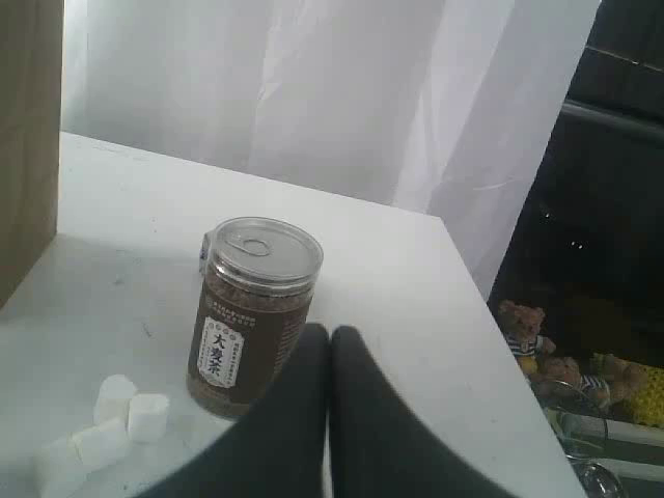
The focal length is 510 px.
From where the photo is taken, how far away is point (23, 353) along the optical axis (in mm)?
362

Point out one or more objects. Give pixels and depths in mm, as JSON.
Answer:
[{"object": "teddy bear", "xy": [520, 325], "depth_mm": 1689}]

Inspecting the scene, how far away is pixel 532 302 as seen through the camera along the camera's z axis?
201.3cm

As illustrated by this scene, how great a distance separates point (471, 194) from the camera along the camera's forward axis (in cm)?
84.2

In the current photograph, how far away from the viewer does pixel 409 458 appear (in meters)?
0.068

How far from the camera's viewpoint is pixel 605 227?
202.1cm

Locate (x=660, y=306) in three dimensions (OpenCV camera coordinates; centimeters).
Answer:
(140.3, 33.6, 219.5)

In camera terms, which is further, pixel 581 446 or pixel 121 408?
pixel 581 446

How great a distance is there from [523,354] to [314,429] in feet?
5.774

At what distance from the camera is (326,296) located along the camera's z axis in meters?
0.522

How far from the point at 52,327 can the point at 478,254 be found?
68.6 cm

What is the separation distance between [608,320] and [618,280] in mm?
178

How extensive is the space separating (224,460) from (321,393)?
25 millimetres

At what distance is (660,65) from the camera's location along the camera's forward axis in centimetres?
156.2

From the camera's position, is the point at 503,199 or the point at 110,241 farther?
the point at 503,199

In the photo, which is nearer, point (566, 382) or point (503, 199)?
point (503, 199)

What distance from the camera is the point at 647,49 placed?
1535mm

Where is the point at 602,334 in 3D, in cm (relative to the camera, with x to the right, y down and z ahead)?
(102.6, 40.4, 194.9)
